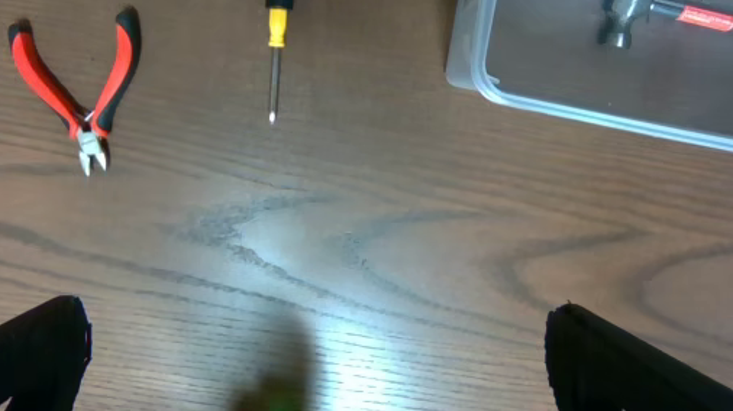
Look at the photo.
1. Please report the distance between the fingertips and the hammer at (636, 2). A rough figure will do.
33 centimetres.
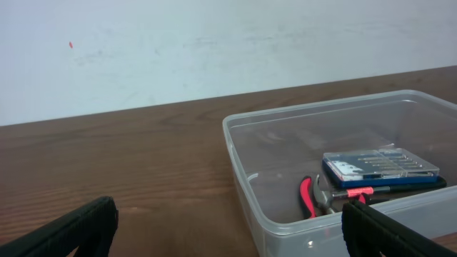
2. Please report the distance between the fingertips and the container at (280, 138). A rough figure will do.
28 centimetres.
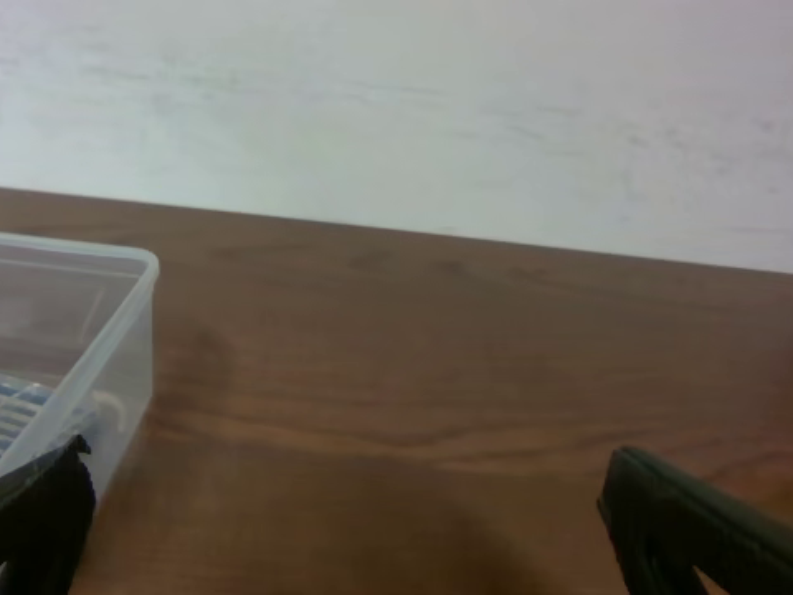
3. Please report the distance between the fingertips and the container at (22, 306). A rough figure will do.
31 centimetres.
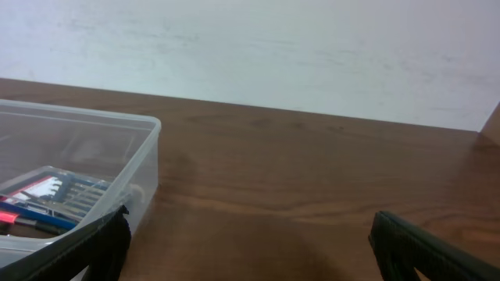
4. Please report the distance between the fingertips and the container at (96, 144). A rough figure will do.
31 centimetres.
